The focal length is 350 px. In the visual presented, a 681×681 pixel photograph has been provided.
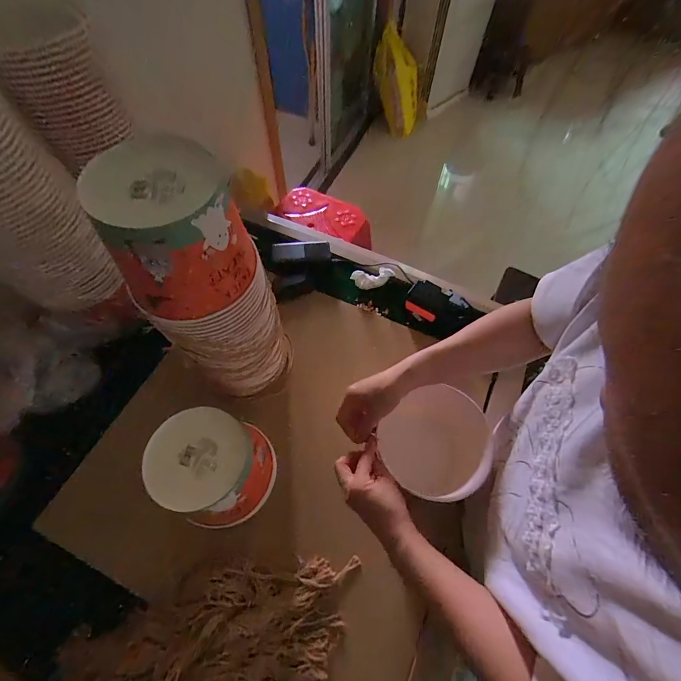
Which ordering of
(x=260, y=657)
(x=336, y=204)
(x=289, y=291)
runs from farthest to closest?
(x=336, y=204) → (x=289, y=291) → (x=260, y=657)

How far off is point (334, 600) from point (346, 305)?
51.1 centimetres

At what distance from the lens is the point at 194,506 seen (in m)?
0.420

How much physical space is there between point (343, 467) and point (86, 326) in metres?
0.509

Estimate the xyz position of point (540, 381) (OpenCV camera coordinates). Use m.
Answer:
(0.217, 0.044, 0.378)

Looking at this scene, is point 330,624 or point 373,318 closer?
point 330,624

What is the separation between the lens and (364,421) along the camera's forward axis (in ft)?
1.608

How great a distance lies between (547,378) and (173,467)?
0.453 metres

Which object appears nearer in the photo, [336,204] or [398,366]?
[398,366]

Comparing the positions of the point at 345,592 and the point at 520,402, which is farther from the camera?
the point at 345,592

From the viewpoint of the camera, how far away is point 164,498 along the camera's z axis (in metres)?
0.419

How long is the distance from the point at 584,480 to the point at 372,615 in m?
0.390

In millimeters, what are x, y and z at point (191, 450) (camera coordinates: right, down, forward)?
(-196, 144, 458)

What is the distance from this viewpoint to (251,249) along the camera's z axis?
0.432 meters

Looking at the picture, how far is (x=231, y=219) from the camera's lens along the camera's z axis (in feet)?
1.223

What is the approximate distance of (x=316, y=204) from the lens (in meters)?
1.090

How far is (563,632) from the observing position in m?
0.268

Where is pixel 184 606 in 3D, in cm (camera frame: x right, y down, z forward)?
(-20.4, 34.9, 45.7)

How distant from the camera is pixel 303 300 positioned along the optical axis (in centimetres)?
74.2

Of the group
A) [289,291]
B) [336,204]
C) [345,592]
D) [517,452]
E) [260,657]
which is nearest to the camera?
[517,452]

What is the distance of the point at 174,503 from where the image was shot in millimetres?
419

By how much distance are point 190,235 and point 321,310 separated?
1.429 feet

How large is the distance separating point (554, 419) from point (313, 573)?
399 millimetres
